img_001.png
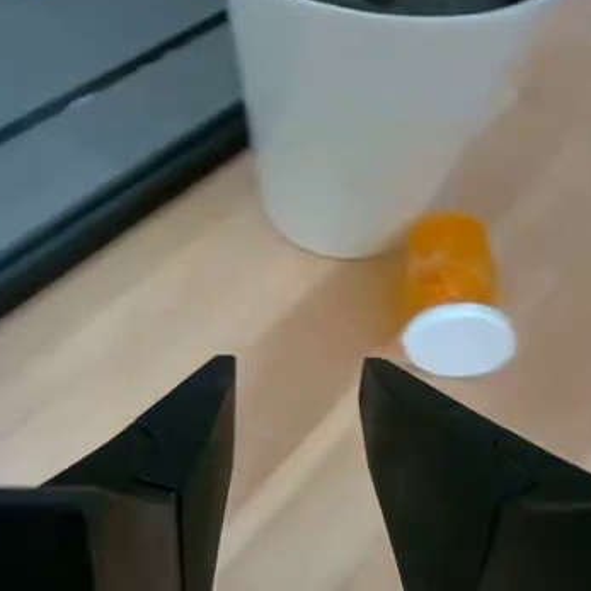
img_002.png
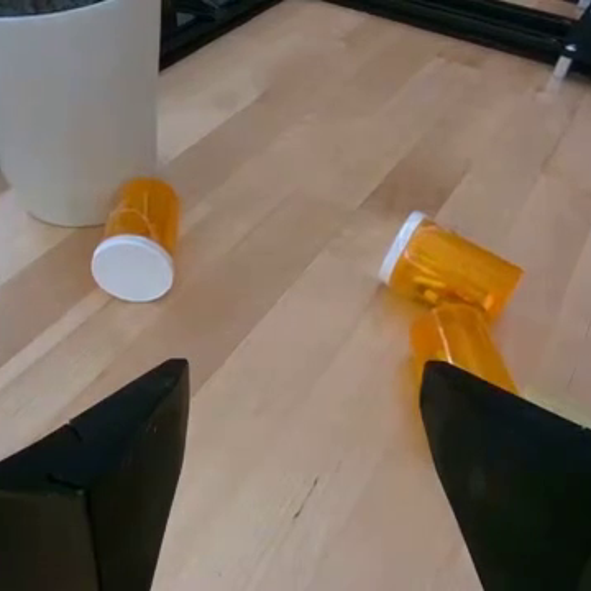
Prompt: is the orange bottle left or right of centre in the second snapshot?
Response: Right.

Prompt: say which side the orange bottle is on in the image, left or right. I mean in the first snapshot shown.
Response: Right.

